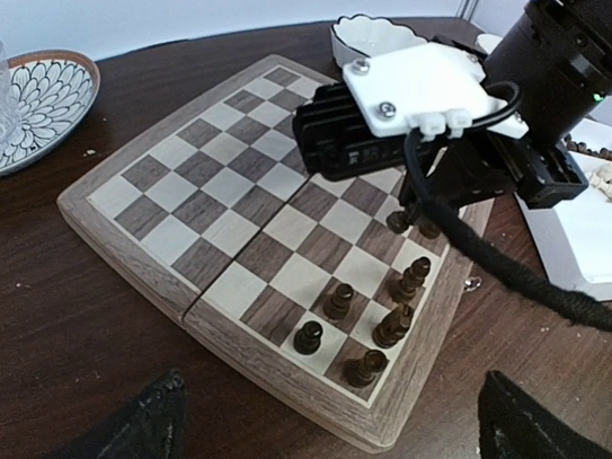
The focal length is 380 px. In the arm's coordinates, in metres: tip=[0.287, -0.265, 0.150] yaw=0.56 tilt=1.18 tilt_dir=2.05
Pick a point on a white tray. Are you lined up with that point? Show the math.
White tray: at (609, 250)
Going straight down, the gripper lands at: (290, 444)
Error right in the picture: about 0.341 m
Error up in the picture: about 0.172 m
Picture right, in the arm's axes = (cos(yaw), sin(yaw)) = (cos(0.56), sin(0.56)) = (0.847, 0.531)
Picture up, in the arm's axes = (-sin(yaw), cos(yaw)) = (-0.531, 0.847)
Move = error right * picture right + error up * picture up = 0.341 * (0.847, 0.531) + 0.172 * (-0.531, 0.847) = (0.197, 0.327) m
New position = tip + move = (0.287, -0.265) + (0.197, 0.327) = (0.484, 0.062) m
Distance to move = sqrt(0.197^2 + 0.327^2) = 0.382 m
Lined up (within 0.02 m)? 0.382 >= 0.02, so no
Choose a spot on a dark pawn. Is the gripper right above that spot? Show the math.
Dark pawn: at (306, 341)
Going straight down, the gripper lands at: (290, 444)
Error right in the picture: about 0.003 m
Error up in the picture: about 0.055 m
Picture right, in the arm's axes = (cos(yaw), sin(yaw)) = (cos(0.56), sin(0.56)) = (0.847, 0.531)
Picture up, in the arm's axes = (-sin(yaw), cos(yaw)) = (-0.531, 0.847)
Move = error right * picture right + error up * picture up = 0.003 * (0.847, 0.531) + 0.055 * (-0.531, 0.847) = (-0.027, 0.048) m
New position = tip + move = (0.287, -0.265) + (-0.027, 0.048) = (0.260, -0.217) m
Distance to move = sqrt((-0.027)^2 + 0.048^2) = 0.055 m
Lined up (within 0.02 m)? 0.055 >= 0.02, so no
